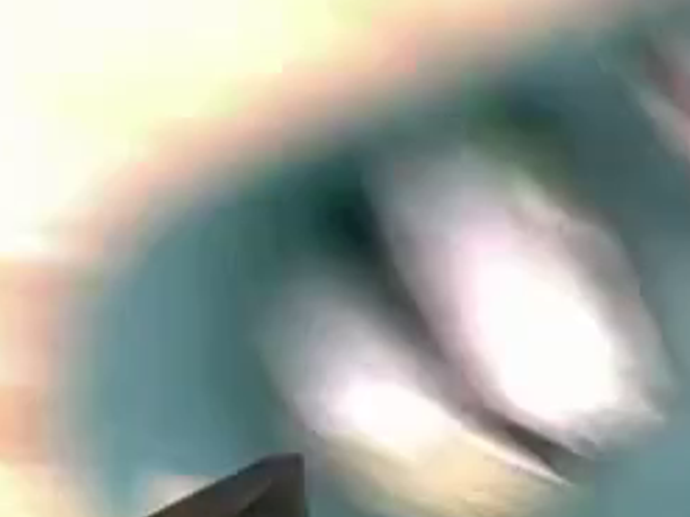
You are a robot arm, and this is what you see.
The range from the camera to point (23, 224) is 29.3 cm.
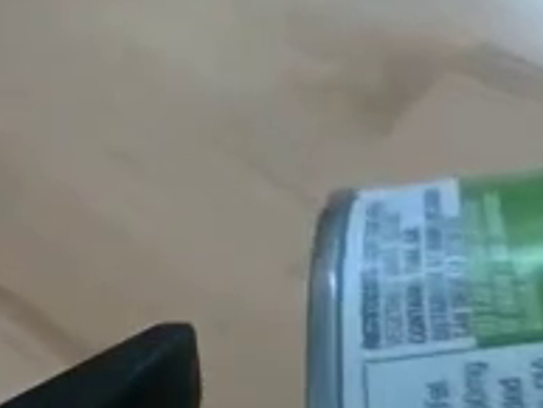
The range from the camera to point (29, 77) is 27.9 cm.
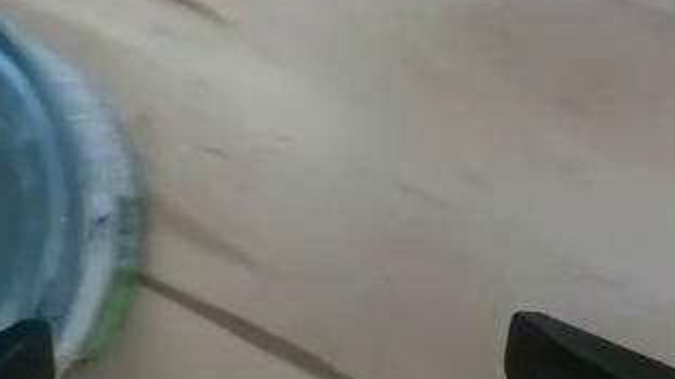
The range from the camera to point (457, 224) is 13.7 cm.
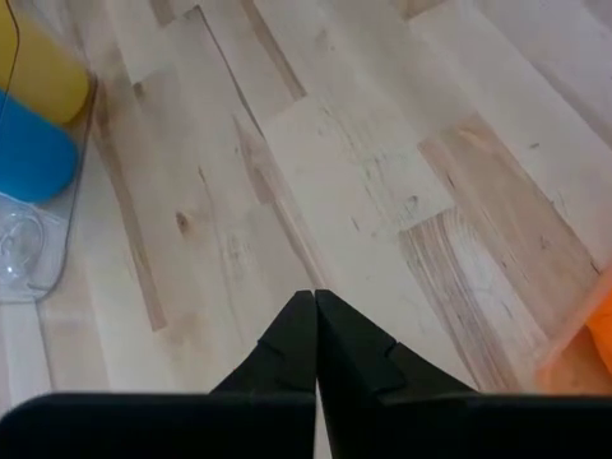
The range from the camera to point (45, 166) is 32.1 cm.
